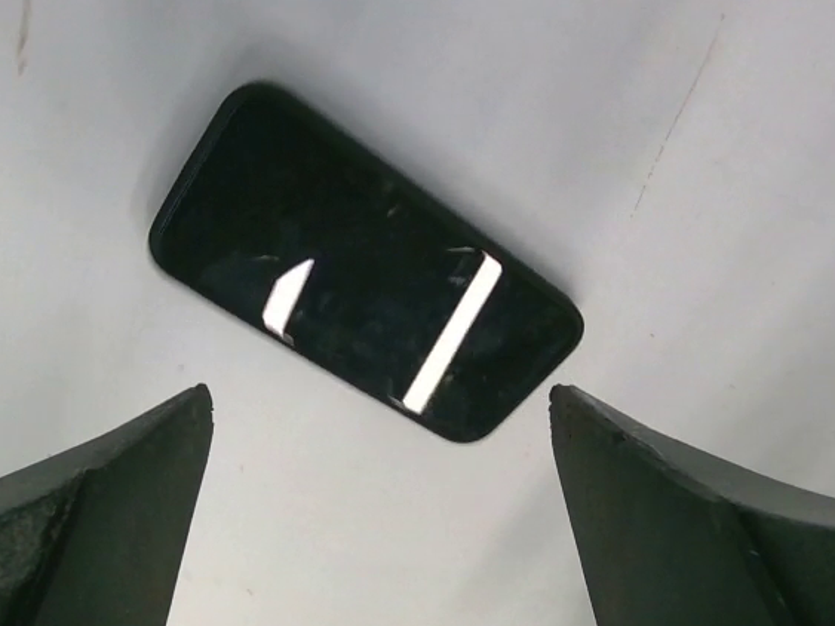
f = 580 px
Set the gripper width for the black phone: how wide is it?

7.7 centimeters

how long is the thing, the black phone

15.3 centimeters

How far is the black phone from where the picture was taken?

19.7 centimeters

